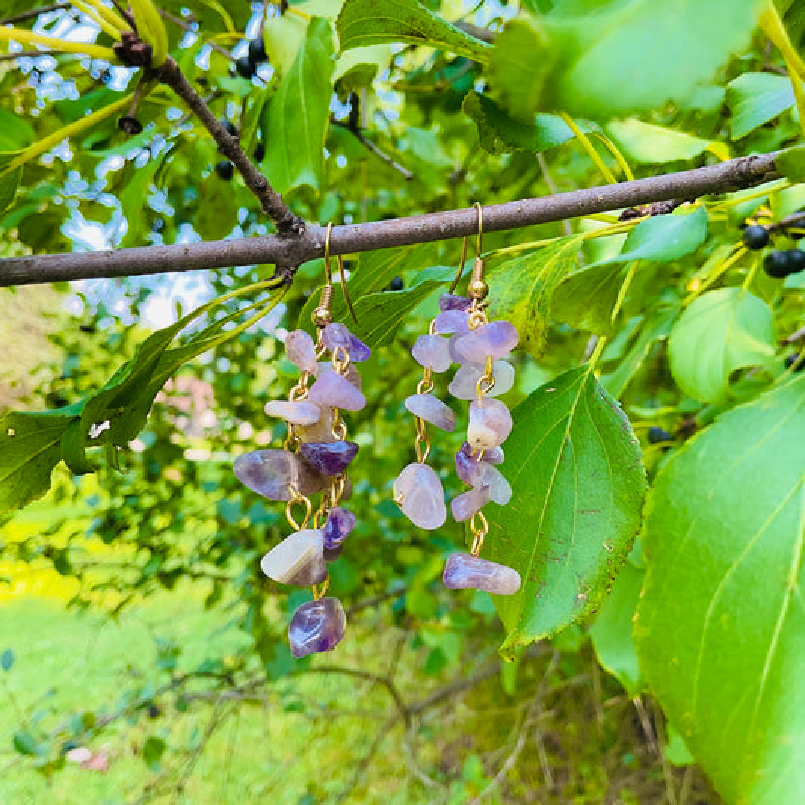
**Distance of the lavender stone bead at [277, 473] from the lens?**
In camera coordinates, the lavender stone bead at [277, 473] has a depth of 17.2 cm.

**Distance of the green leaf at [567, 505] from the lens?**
In camera coordinates, the green leaf at [567, 505] has a depth of 18.5 cm.

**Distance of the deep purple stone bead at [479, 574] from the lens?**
In camera coordinates, the deep purple stone bead at [479, 574] has a depth of 16.8 cm.

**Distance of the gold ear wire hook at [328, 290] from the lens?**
In camera coordinates, the gold ear wire hook at [328, 290] has a depth of 18.9 cm.

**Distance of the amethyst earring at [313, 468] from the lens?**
In camera coordinates, the amethyst earring at [313, 468] has a depth of 17.6 cm.

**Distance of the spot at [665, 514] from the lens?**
In camera coordinates, the spot at [665, 514] has a depth of 19.2 cm.

